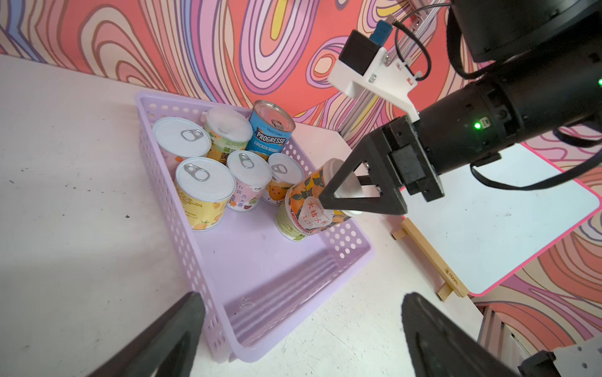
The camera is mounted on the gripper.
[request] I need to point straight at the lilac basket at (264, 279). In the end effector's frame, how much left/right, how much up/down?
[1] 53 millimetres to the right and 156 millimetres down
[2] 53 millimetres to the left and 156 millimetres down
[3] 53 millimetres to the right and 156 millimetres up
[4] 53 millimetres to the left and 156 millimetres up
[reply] [2] 53 millimetres to the left and 156 millimetres down
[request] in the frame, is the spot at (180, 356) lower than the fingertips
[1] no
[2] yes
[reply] [2] yes
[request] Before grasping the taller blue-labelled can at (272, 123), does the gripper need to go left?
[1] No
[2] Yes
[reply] [2] Yes
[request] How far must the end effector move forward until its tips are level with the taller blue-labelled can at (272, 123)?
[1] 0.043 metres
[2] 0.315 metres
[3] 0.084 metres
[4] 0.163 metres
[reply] [2] 0.315 metres
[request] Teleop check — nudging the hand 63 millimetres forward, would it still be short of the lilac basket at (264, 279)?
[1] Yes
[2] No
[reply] [1] Yes
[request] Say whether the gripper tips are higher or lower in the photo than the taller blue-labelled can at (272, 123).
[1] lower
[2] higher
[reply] [1] lower
